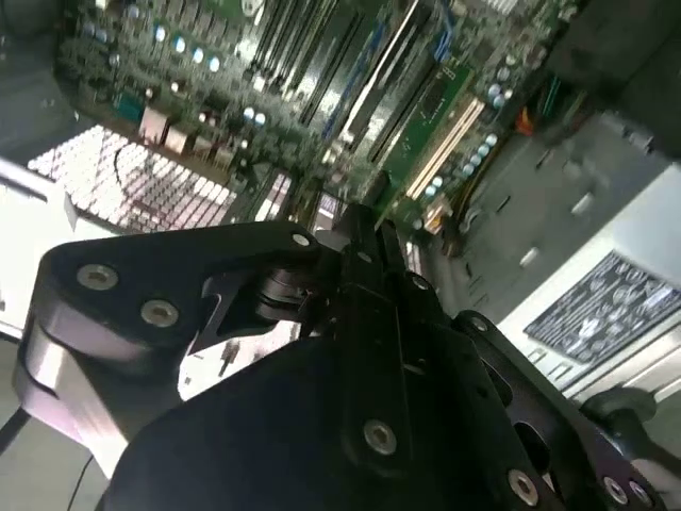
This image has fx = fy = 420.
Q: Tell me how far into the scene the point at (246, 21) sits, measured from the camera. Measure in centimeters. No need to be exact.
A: 29
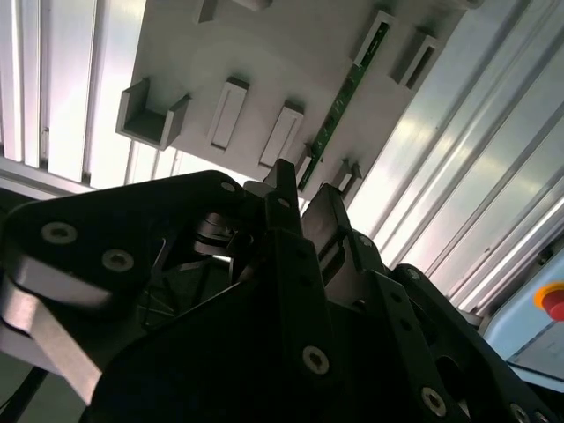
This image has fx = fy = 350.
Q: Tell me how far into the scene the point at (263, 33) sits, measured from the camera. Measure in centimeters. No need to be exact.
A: 25
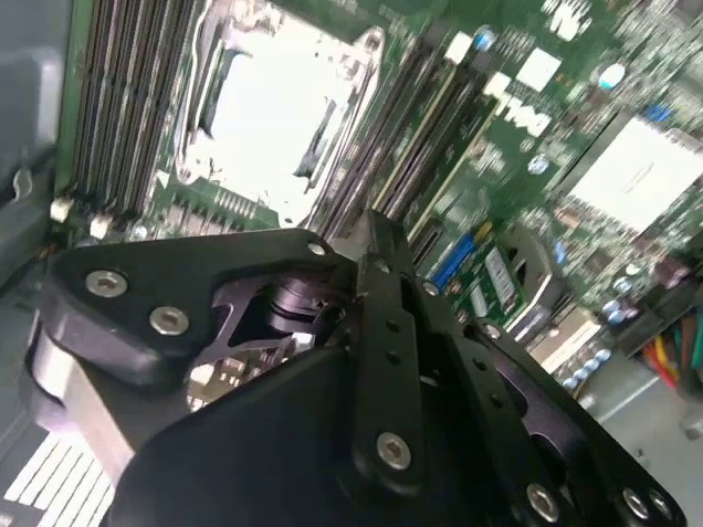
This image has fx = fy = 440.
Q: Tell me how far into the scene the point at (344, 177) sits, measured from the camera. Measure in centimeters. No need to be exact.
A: 21
